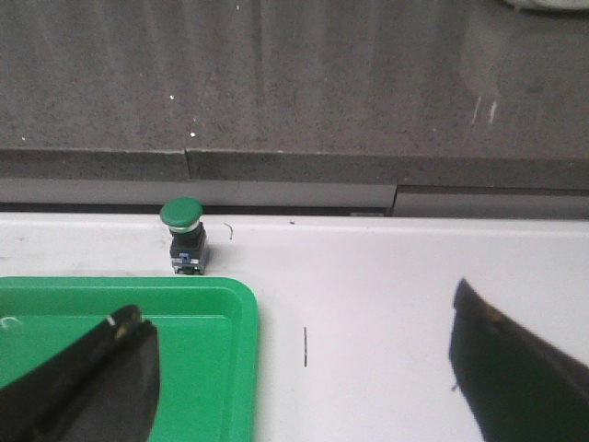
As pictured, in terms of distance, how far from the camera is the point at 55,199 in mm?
517

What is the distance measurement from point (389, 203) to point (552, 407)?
458mm

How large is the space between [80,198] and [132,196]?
2.36 inches

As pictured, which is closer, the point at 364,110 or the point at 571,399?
the point at 571,399

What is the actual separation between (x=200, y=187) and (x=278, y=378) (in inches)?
8.82

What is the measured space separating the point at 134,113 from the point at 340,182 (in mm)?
239

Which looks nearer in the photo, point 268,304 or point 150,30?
point 268,304

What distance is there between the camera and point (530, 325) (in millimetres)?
422

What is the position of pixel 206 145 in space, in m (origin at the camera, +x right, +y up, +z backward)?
(-0.087, 0.067, -0.462)

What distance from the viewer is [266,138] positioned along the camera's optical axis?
473mm

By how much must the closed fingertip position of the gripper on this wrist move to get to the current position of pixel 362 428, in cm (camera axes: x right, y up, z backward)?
(5.1, -13.6, -23.6)

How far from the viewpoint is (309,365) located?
38.9 cm

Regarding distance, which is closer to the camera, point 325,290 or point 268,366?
point 268,366

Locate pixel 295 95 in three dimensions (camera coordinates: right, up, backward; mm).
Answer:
(5, 137, -539)

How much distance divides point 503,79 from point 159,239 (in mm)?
464

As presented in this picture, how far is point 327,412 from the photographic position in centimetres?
36.0

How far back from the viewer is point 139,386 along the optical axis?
0.348 ft

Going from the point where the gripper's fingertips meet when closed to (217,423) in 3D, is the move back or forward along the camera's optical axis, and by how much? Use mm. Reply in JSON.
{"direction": "forward", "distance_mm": 236}

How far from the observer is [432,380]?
0.38m

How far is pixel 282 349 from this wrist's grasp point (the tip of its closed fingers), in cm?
29.7

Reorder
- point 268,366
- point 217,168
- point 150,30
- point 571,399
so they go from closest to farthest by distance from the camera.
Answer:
point 571,399
point 268,366
point 217,168
point 150,30

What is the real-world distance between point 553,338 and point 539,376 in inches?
15.61

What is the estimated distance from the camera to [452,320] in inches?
16.68

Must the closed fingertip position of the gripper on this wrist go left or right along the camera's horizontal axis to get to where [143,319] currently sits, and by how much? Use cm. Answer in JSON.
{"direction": "left", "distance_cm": 3.8}

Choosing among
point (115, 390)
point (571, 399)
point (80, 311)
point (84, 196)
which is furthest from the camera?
point (84, 196)

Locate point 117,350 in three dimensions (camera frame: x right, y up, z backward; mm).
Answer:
(-36, -29, -95)

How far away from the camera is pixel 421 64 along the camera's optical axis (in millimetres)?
603
